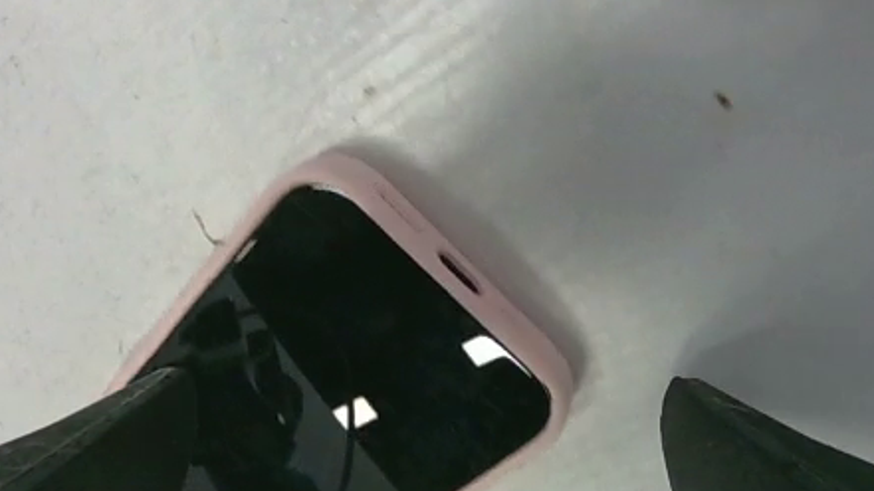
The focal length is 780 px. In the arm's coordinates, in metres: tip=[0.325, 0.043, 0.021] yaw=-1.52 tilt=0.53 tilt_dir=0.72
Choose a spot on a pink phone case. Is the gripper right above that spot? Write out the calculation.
Pink phone case: at (335, 171)
Going straight down, the gripper lands at: (444, 366)
Error right in the image ~ -0.024 m
Error up in the image ~ 0.036 m
Image right, in the arm's axes = (cos(yaw), sin(yaw)) = (cos(-1.52), sin(-1.52)) = (0.051, -0.999)
Image up, in the arm's axes = (-sin(yaw), cos(yaw)) = (0.999, 0.051)
Move = error right * image right + error up * image up = -0.024 * (0.051, -0.999) + 0.036 * (0.999, 0.051) = (0.035, 0.026) m
Target = tip + move = (0.325, 0.043) + (0.035, 0.026) = (0.360, 0.069) m
Distance to move = sqrt(0.035**2 + 0.026**2) = 0.044 m
Lined up (within 0.02 m)? 0.044 >= 0.02, so no
